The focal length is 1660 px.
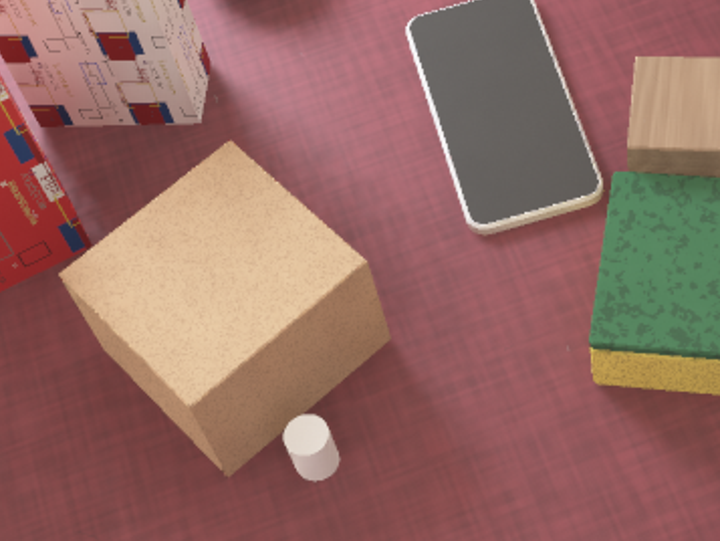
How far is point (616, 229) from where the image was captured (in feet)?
2.52

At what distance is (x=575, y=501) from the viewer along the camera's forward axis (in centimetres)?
74.0

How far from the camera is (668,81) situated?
2.586 feet

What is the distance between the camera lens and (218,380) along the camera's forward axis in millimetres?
723

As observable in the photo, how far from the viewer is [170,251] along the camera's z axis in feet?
2.51

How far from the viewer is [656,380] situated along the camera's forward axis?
29.69 inches

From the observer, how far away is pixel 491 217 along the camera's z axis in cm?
82.1
